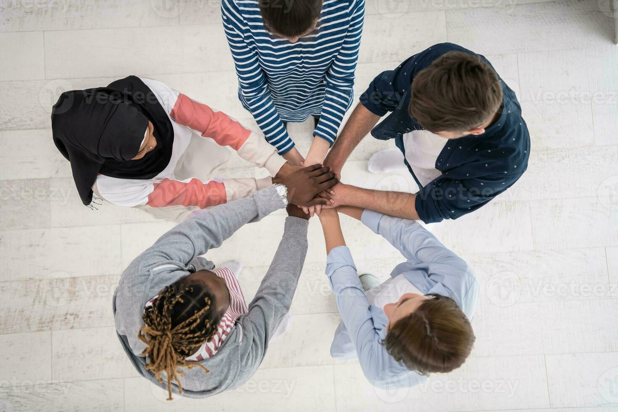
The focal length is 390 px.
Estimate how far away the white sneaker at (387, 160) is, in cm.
214.3
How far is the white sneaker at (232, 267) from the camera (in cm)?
211.1
